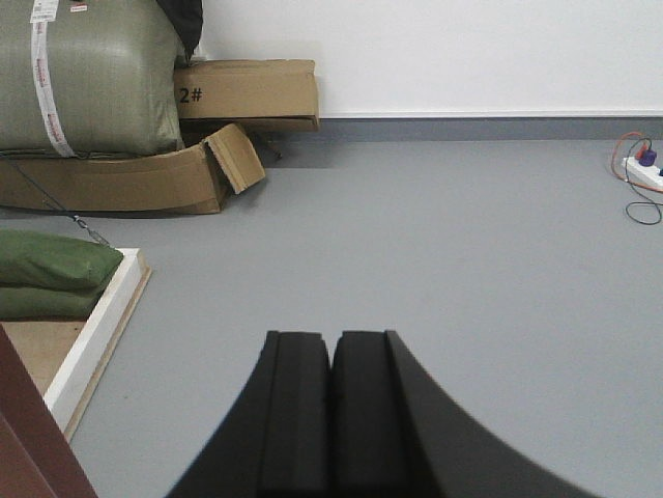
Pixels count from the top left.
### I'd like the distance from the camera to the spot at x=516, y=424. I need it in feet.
3.7 ft.

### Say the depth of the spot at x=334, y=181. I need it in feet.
6.5 ft.

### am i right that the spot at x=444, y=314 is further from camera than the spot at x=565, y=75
No.

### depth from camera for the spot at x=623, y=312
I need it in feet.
4.6 ft.

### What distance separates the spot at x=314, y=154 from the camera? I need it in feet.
7.1 ft.

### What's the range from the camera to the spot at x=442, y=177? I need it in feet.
6.5 ft.

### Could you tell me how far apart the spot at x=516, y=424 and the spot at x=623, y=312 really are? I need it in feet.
1.7 ft.

